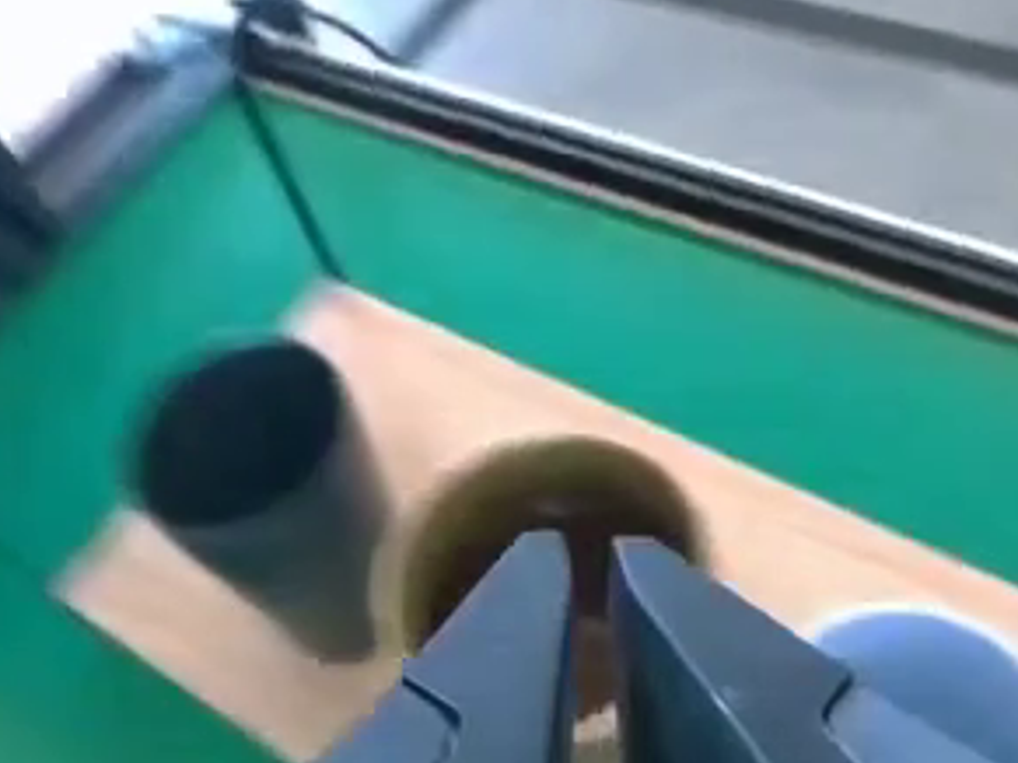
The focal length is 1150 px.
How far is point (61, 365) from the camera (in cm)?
63.8
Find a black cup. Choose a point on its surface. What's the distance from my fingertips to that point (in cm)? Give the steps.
Where the fingertips would meet: at (624, 587), depth ≈ 10.9 cm
Black cup: at (309, 498), depth ≈ 38.4 cm
Forward = object depth - fingertip depth = 38.4 - 10.9 = 27.5 cm
Right of the fingertips ≈ -7.9 cm
Down from the fingertips ≈ 1.7 cm
Distance = sqrt(forward^2 + right^2 + down^2) = sqrt(27.5^2 + (-7.9)^2 + 1.7^2) = 28.7 cm
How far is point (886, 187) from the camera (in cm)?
174.2
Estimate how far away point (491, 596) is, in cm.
9.0
